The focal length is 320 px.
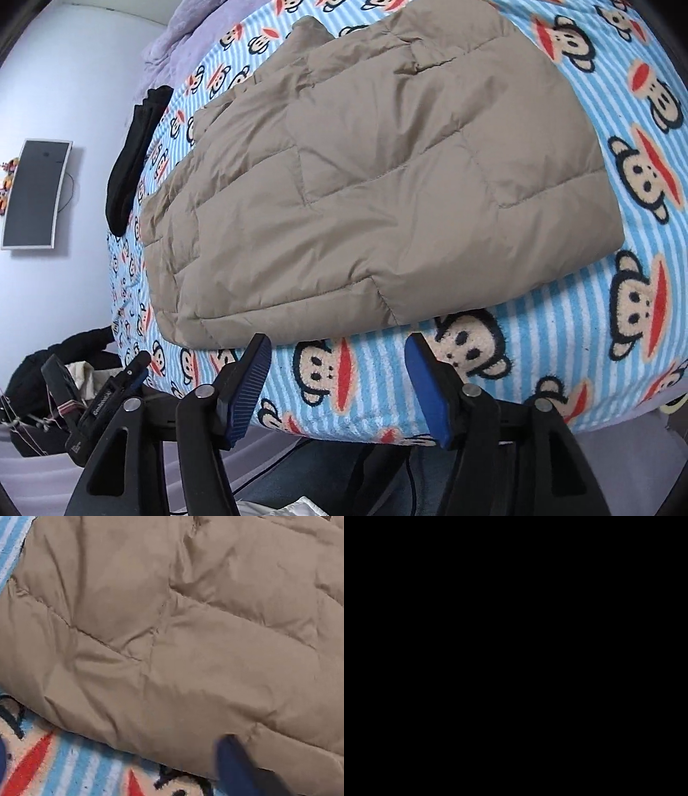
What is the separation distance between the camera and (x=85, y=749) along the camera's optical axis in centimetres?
20.4

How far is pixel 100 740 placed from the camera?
191 mm

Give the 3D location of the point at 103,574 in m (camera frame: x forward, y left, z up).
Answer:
(0.200, 0.043, 0.053)

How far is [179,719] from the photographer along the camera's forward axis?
0.203 metres

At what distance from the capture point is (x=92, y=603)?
0.197 metres

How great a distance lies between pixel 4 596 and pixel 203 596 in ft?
0.435

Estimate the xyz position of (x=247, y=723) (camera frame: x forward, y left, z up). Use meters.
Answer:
(0.204, -0.050, -0.043)

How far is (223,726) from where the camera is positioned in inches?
8.05

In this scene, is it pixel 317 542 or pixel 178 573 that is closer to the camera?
pixel 178 573

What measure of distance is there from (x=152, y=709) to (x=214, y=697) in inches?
1.59

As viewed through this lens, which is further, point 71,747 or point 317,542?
point 317,542

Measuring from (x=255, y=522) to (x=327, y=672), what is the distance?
132mm

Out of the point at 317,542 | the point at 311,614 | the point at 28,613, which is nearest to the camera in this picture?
the point at 28,613

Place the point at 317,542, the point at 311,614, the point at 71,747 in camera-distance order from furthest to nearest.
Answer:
the point at 317,542 → the point at 311,614 → the point at 71,747

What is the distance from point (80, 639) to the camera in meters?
0.196

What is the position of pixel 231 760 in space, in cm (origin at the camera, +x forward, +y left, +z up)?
(10.2, -2.1, -3.4)

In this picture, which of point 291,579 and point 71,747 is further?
point 291,579

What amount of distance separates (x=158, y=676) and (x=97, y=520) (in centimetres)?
11.3

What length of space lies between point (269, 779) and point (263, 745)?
5.09 inches

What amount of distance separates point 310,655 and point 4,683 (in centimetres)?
21.1

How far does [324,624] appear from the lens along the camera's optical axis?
0.238 m

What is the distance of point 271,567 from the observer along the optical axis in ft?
0.770

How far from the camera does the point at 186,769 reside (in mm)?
202
